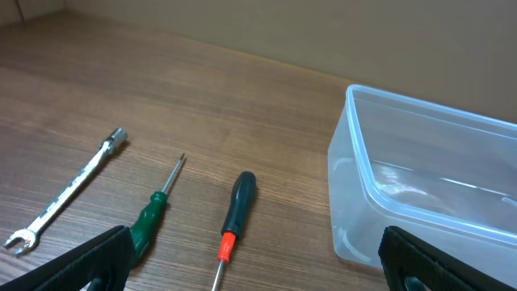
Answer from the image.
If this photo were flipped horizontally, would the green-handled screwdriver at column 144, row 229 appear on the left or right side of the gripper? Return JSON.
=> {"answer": "right"}
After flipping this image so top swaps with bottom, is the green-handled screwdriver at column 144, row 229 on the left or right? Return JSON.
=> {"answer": "left"}
